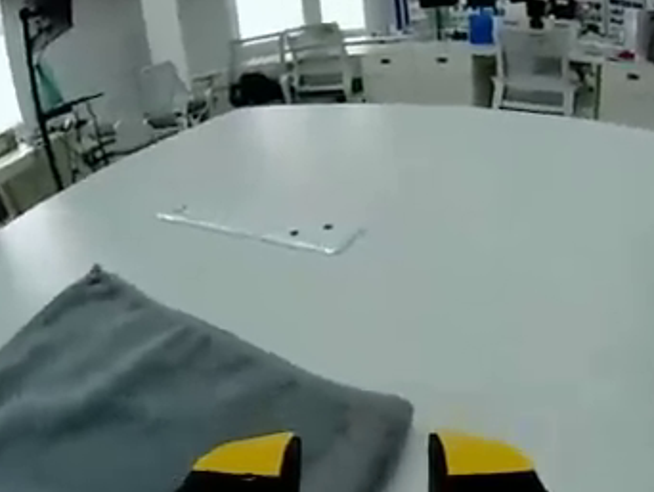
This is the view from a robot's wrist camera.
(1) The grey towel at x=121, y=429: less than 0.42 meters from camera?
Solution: yes
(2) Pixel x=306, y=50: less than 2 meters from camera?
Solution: no
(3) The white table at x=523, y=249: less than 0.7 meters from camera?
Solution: yes
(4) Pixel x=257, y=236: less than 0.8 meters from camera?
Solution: yes
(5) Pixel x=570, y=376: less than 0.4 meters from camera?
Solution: yes
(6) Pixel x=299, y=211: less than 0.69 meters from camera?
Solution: yes
